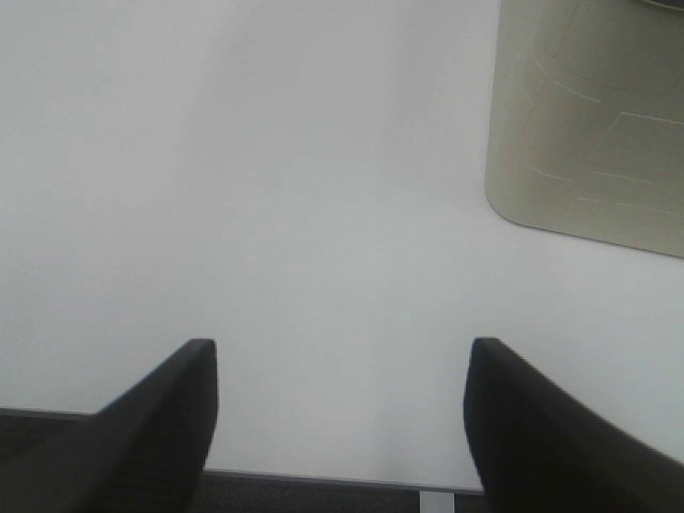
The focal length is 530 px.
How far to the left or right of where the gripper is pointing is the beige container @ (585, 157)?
14.5 cm to the right
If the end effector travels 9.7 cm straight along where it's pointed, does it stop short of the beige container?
Yes
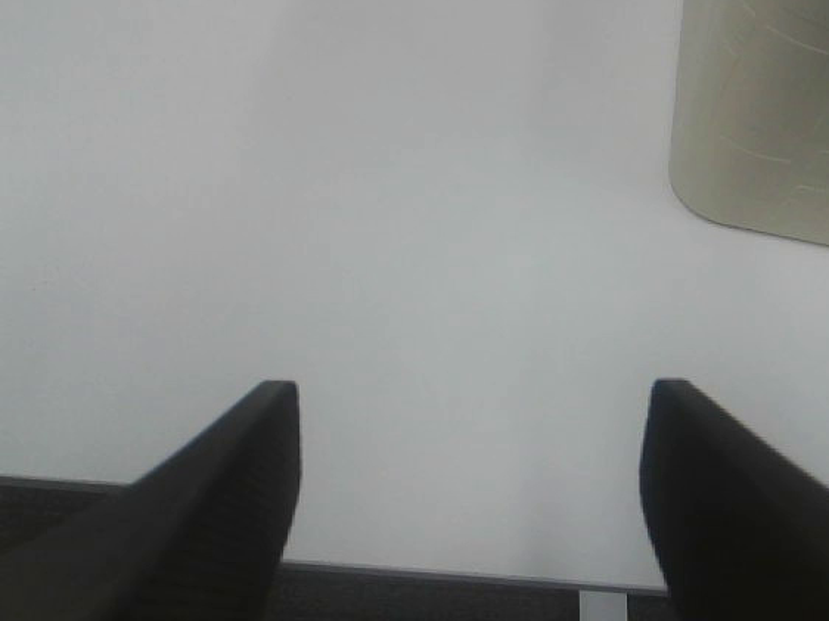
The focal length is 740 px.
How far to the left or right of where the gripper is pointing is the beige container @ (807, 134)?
14.6 cm to the right
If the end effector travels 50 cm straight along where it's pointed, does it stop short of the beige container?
No
